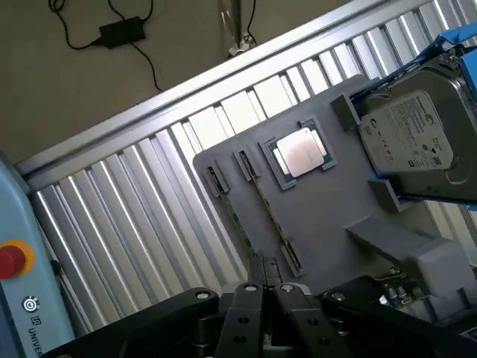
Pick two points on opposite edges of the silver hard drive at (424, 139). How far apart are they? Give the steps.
Physical size ≈ 10.0 cm
Edges: (402, 75), (445, 198)
Size in the image = √((445 − 402)² + (198 − 75)²) = 130 px
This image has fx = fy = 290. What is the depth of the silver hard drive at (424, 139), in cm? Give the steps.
Distance = focal length × physical size ÷ size in the image = 290 × 10.0 ÷ 130 = 22.3 cm
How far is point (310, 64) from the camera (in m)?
0.321
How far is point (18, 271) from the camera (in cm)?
28.4
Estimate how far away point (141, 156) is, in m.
0.326
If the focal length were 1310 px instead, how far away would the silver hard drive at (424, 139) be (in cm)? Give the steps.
Distance = focal length × physical size ÷ size in the image = 1310 × 10.0 ÷ 130 = 100.8 cm
